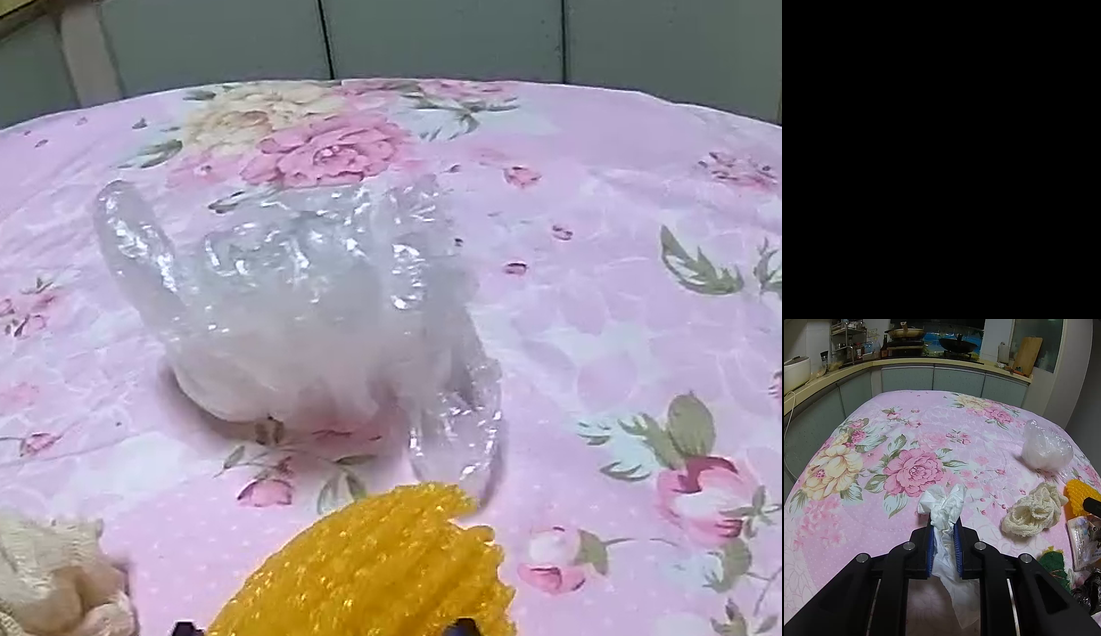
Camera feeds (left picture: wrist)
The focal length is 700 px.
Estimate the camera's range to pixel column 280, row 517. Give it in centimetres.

Pixel column 280, row 517 sits about 18.0 centimetres away.

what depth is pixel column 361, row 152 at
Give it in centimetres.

It's about 34.9 centimetres away.

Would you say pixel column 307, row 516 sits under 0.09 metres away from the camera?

no

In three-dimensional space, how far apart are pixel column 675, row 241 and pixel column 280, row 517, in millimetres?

Roughly 191 millimetres.

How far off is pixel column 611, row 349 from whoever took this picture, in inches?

The camera is 8.7 inches from pixel column 611, row 349.

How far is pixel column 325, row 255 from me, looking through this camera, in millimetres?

Maybe 163 millimetres.

